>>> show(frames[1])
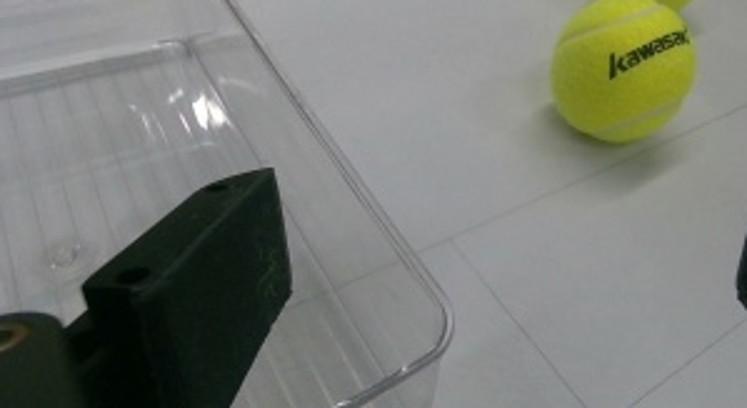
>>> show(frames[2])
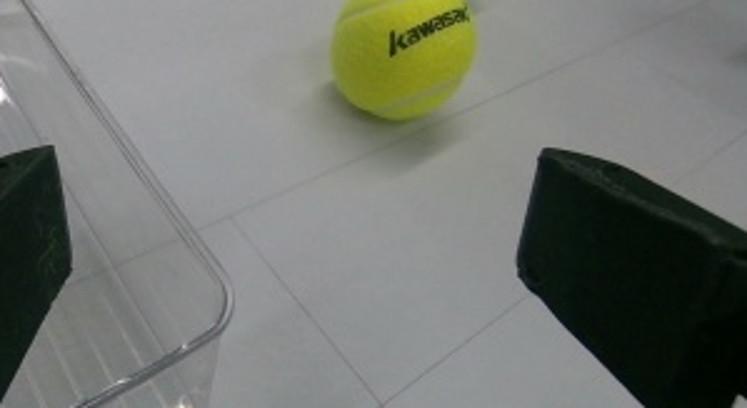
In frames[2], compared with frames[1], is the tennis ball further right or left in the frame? left
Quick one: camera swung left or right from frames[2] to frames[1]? left
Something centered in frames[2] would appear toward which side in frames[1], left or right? right
